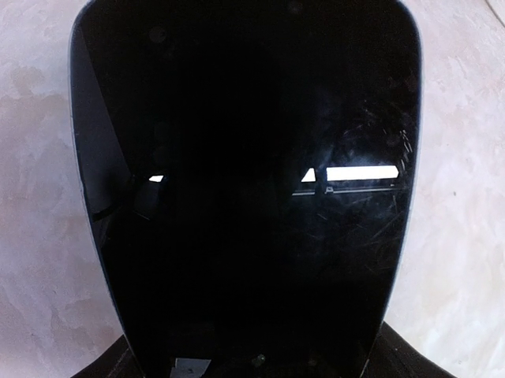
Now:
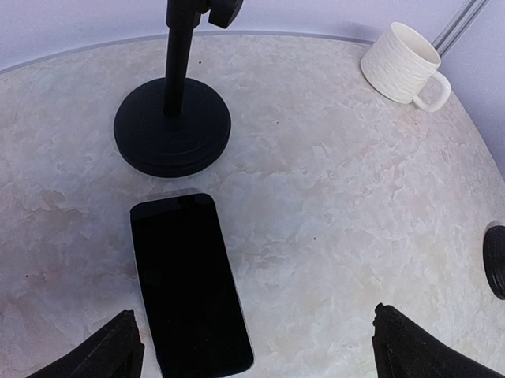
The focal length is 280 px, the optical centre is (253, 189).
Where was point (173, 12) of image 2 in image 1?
moved
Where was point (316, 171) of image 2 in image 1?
[454, 92]
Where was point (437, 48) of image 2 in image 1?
out of view
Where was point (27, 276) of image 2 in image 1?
out of view
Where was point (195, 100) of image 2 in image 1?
out of view
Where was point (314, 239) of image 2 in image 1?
[454, 193]
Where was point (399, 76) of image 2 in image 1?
out of view
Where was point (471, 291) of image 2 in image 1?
out of view
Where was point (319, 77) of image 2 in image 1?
out of view
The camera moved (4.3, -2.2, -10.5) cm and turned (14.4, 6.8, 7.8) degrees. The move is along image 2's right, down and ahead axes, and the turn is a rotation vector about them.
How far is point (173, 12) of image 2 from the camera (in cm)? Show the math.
In image 1: it moved, so can't triangulate
Estimated depth ≈ 13.9 cm
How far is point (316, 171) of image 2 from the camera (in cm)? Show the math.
In image 1: (454, 92)
Lens distortion: too large to triangulate
Estimated depth ≈ 27.2 cm
